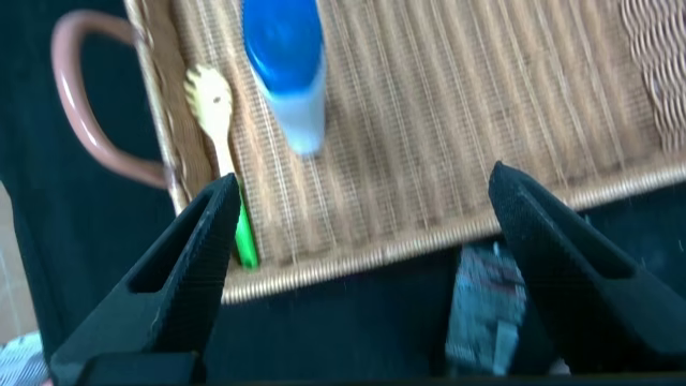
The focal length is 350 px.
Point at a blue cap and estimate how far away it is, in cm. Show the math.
Position in the image: (282, 25)
Endpoints: (245, 47), (322, 47)
Apparent size = 322 - 245 = 77 px
True size ≈ 3.1 cm
Depth = focal length · true size / apparent size = 350 · 3.1 / 77 = 14.1 cm
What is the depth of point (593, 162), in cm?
29.6
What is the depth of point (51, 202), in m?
0.31
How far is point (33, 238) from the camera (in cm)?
31.1
